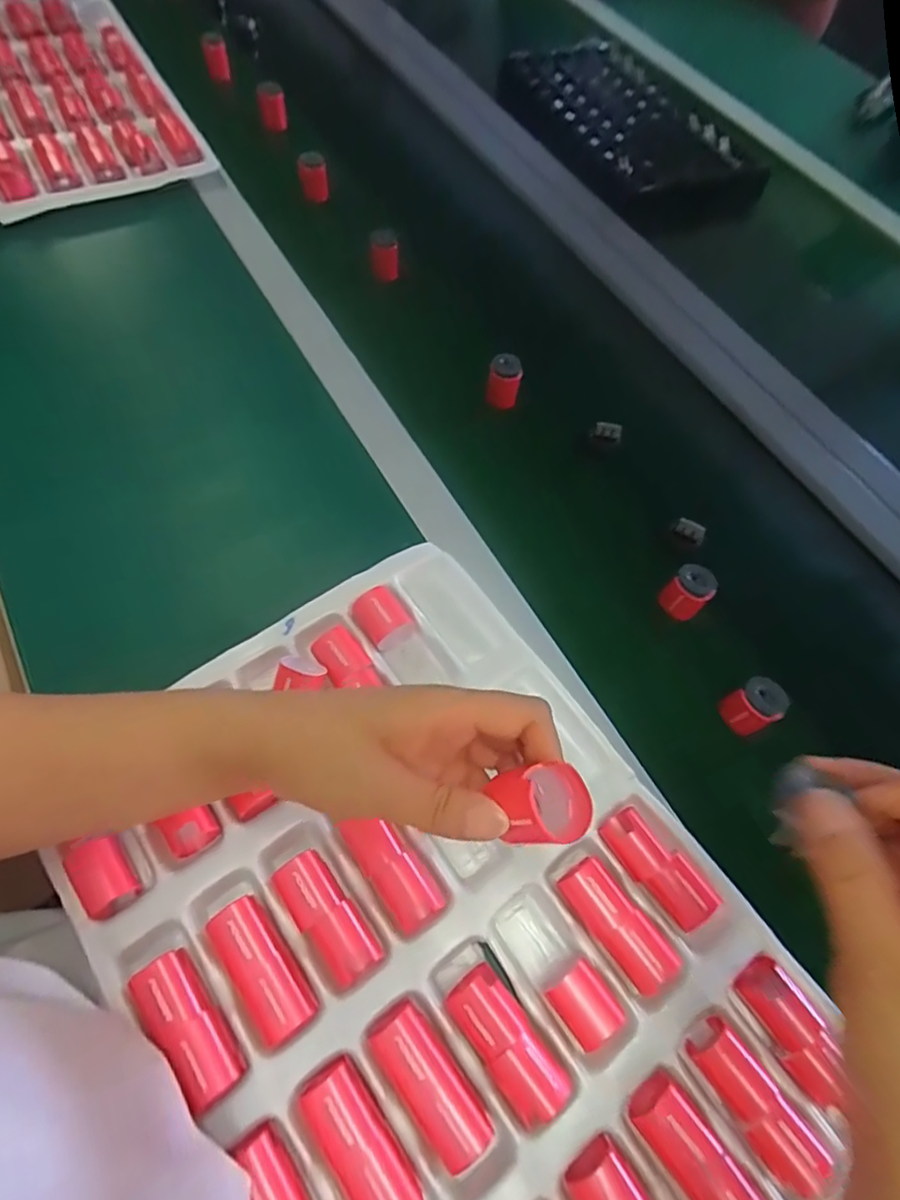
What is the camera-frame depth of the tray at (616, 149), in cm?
83.1
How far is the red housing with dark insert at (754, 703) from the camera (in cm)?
43.9
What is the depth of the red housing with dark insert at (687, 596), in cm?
47.8
